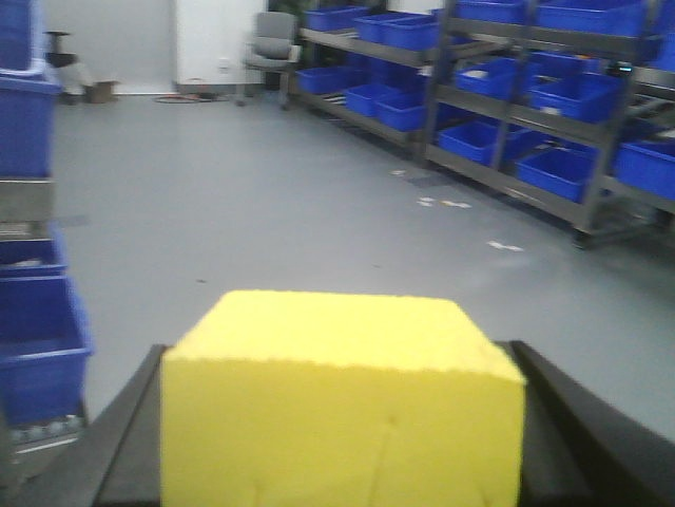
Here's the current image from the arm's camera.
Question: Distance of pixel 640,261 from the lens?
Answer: 98 in

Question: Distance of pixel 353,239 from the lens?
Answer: 99 in

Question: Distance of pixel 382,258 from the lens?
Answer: 93 in

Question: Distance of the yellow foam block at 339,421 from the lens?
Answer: 3 in

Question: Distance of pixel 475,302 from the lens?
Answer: 81 in

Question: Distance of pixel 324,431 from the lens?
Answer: 3 in

